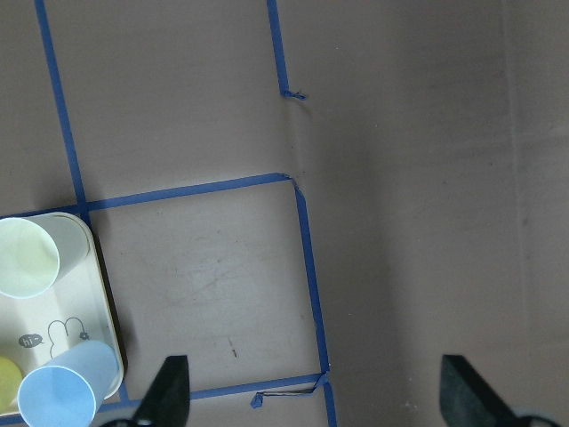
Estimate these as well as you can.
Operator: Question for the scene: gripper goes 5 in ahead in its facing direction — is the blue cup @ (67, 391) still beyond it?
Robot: yes
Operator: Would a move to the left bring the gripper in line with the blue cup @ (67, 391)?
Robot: yes
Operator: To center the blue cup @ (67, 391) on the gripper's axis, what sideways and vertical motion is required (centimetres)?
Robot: Move the gripper 25.7 cm to the left and 16.9 cm down.
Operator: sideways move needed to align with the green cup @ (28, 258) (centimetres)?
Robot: That's 29.9 cm to the left.
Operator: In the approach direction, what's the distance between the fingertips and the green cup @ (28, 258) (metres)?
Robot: 0.289 m more.
